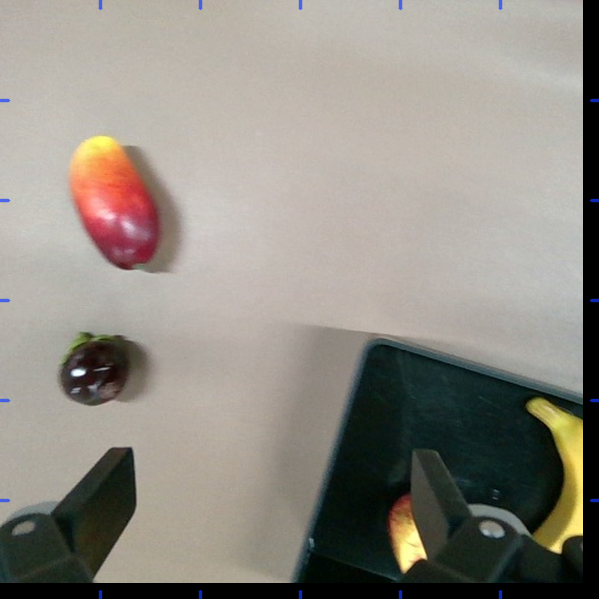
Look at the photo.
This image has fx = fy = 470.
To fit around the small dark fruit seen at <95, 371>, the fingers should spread 5.7 cm.
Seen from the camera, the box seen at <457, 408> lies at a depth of 42.5 cm.
